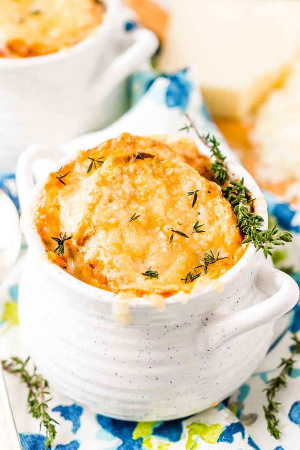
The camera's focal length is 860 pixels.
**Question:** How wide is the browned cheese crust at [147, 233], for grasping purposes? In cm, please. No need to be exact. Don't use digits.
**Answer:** Nine centimetres.

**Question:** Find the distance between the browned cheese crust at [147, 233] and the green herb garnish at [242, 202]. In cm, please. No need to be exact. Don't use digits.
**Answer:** Four centimetres.

